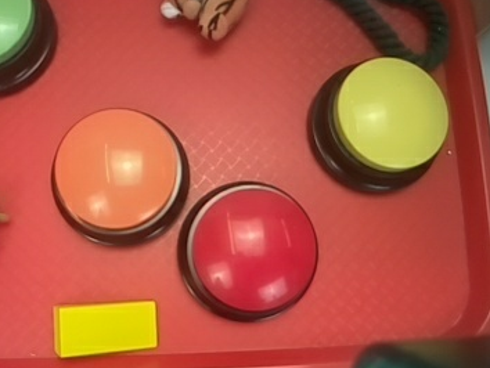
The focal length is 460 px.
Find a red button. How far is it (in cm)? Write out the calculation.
Pixel: (249, 246)
Edges: (209, 198), (290, 306)
Span in the image = sqrt((290 - 209)**2 + (306 - 198)**2) = 135 px
Actual span ~ 8.2 cm
Depth = focal length * actual span / span in the image = 460 * 8.2 / 135 = 27.9 cm
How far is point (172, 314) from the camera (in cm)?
29.1
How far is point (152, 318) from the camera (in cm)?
28.6
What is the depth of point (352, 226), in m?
0.298
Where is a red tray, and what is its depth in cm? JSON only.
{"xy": [177, 357], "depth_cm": 28.6}
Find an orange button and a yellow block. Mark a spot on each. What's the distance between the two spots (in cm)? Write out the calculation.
Orange button: at (119, 170), depth ~ 26.1 cm
Yellow block: at (105, 328), depth ~ 27.6 cm
Difference in the image plane ~ 9.3 cm
Depth difference = 27.6 - 26.1 = 1.5 cm
Straight-line distance = sqrt(difference in the image plane**2 + depth difference**2) = sqrt(9.3**2 + 1.5**2) = 9.4 cm
